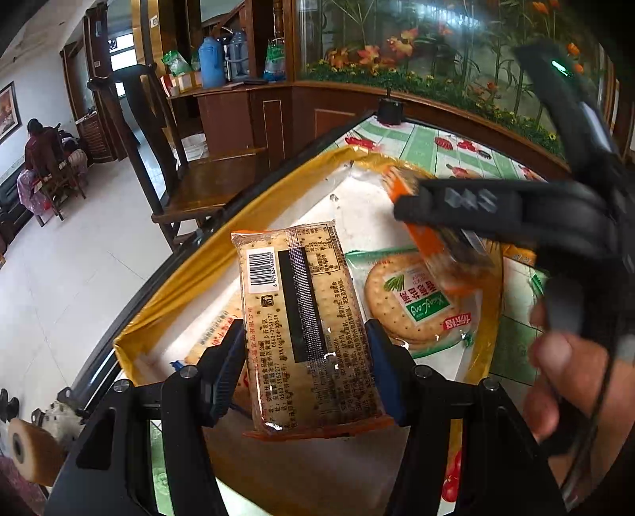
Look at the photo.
Input: If I'm looking through this camera, how far away is the spot at pixel (162,238) (centimetres)? Answer in a sentence.
Output: The spot at pixel (162,238) appears at a camera distance of 131.5 centimeters.
Input: Which is closer to the camera if you compare the wooden chair @ (191,186) and the green label @ (413,305)? Answer in a sentence.
Output: Measured from the camera, the closer of the wooden chair @ (191,186) and the green label @ (413,305) is the green label.
Input: Where along the depth axis is the orange-edged cracker packet @ (305,317), counting from the camera (centimetres)? Answer in a sentence.
Output: Along the camera's viewing axis, the orange-edged cracker packet @ (305,317) is 11.4 centimeters out.
Input: How much distance separates the camera from the spot at pixel (238,90) (centimetres)? Answer in a sentence.
Output: In camera coordinates, the spot at pixel (238,90) has a depth of 104.6 centimeters.
